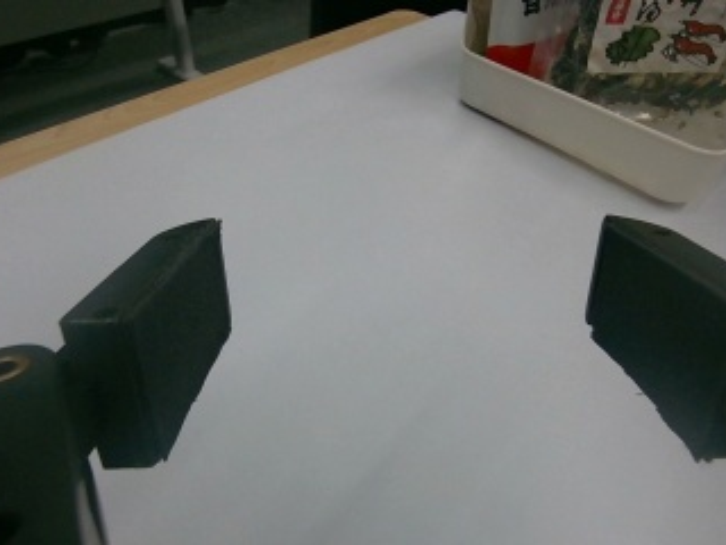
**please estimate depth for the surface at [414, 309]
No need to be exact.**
Depth: 27 centimetres.

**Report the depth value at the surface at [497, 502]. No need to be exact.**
Its depth is about 20 centimetres.

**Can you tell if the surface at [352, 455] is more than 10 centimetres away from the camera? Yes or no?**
Yes.

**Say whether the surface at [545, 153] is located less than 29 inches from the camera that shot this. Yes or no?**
Yes.

